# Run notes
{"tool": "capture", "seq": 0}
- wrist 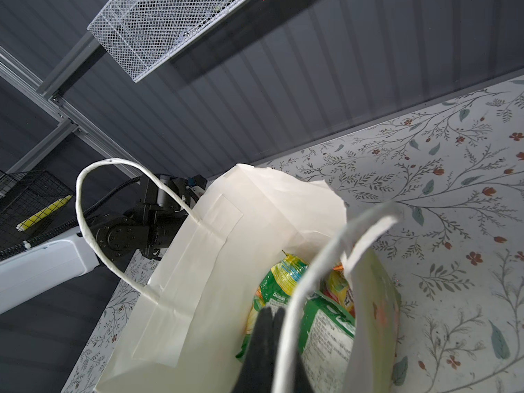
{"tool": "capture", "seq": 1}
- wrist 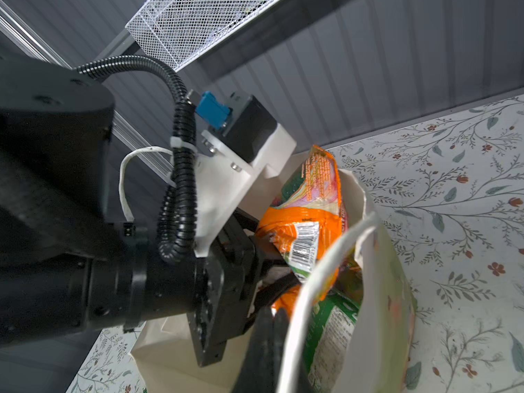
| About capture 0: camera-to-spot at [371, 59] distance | 47.2 cm |
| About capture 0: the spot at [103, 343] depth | 63.5 cm |
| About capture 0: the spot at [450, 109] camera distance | 44.3 cm |
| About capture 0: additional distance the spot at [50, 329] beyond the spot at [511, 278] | 39.0 cm |
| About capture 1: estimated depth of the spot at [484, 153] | 38.3 cm |
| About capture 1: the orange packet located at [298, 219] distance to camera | 17.6 cm |
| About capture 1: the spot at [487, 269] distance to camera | 29.6 cm |
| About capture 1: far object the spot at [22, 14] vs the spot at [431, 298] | The spot at [22, 14] |
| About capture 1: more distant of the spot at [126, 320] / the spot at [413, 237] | The spot at [413, 237] |
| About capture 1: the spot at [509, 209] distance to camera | 31.9 cm |
